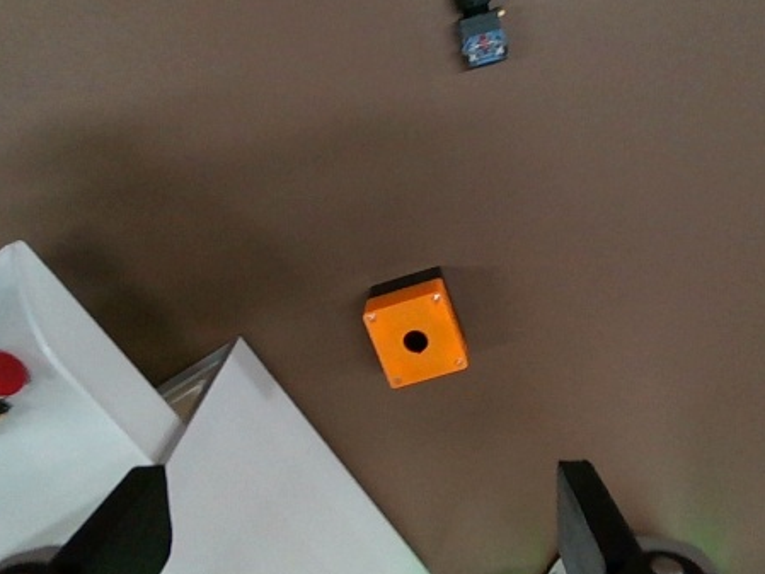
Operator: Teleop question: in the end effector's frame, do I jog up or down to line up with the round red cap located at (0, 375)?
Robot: Down.
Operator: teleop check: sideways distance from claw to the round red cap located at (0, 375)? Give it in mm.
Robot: 293 mm left.
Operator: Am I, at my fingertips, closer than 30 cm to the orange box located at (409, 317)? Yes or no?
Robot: No.
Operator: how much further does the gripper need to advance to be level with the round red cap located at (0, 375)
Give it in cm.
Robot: Approx. 32.5 cm.
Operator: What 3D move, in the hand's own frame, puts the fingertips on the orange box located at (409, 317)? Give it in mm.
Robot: 16 mm right, then 60 mm down, then 407 mm forward.
